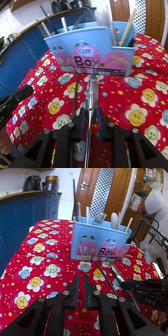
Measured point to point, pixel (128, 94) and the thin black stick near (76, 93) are 10 cm apart.
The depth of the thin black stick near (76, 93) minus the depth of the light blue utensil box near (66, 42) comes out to 3 cm.
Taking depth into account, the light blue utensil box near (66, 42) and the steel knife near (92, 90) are 10 cm apart.
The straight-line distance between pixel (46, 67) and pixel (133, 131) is 32 cm.
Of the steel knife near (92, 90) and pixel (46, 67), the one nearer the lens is the steel knife near (92, 90).
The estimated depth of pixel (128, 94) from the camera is 13 cm.
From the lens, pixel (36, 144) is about 5 cm away.
